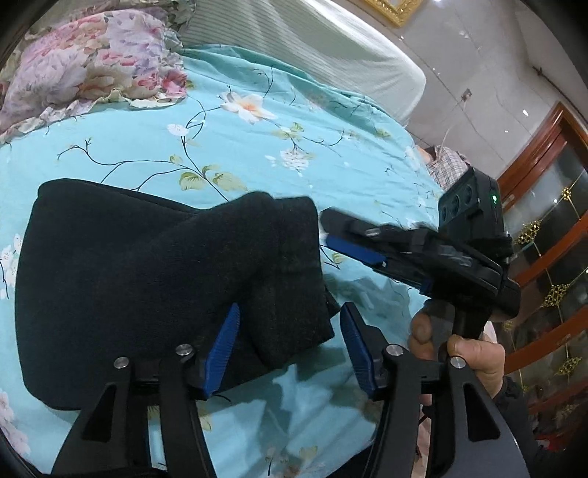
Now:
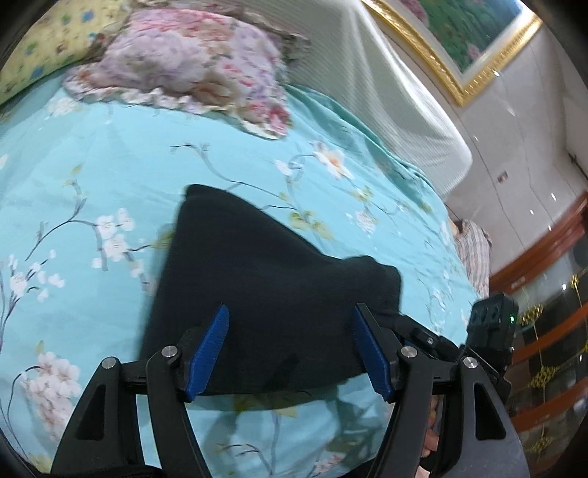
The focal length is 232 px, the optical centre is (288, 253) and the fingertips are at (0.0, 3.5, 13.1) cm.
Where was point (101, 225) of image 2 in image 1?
[3, 257]
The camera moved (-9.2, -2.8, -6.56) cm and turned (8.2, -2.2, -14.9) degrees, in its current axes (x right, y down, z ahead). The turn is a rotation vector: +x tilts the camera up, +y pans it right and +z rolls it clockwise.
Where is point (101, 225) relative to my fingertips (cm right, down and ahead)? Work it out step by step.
Same point in image 1: (3, 257)
Lens distortion: too large to triangulate
Depth by eye ≈ 16.1 cm
Right of the camera ≈ -17.2 cm
Down from the camera ≈ -2.6 cm
From the fingertips = (right, down, depth) − fingertips = (-17.2, -2.6, 16.1) − (0.0, 3.5, 13.1) = (-17.2, -6.1, 3.0) cm
Is that point where the fingertips would close? no
